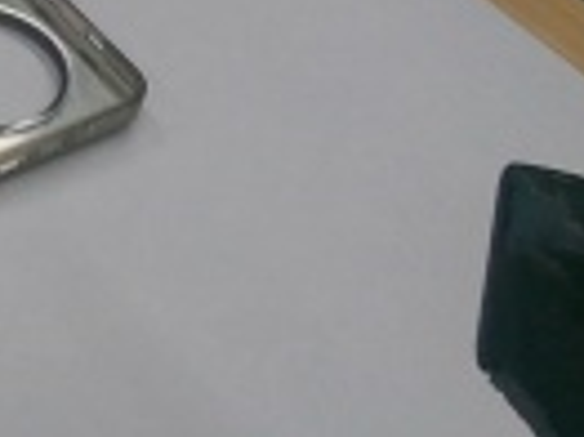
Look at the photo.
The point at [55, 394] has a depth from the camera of 8.6 inches.
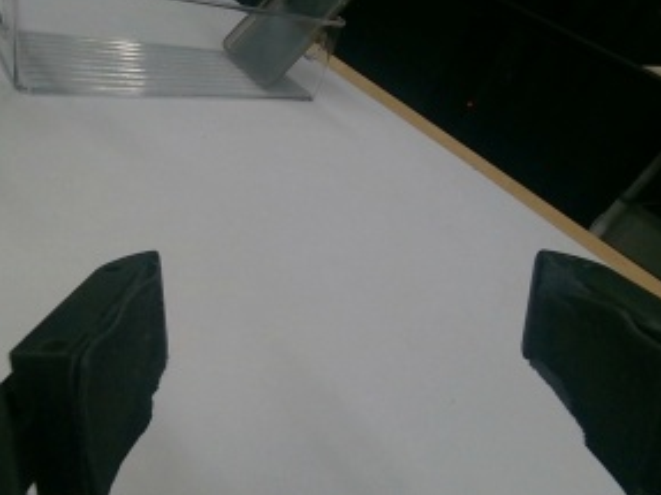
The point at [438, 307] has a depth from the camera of 11.5 inches.
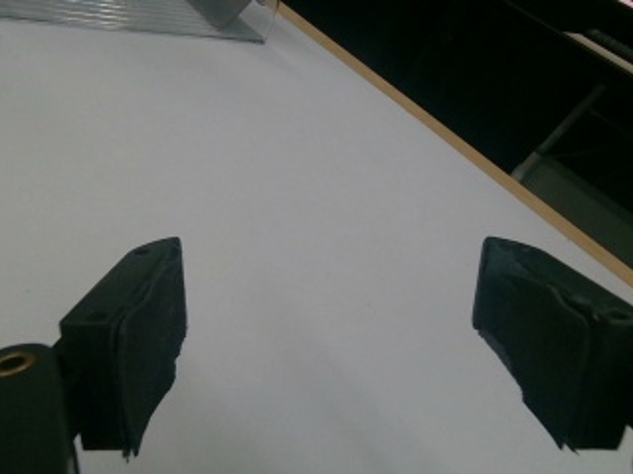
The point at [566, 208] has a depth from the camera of 63.3 inches.
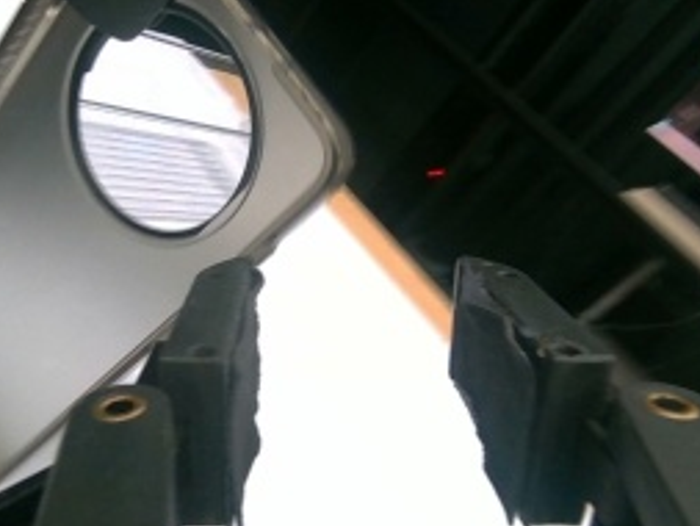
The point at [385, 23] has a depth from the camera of 59.9 inches.
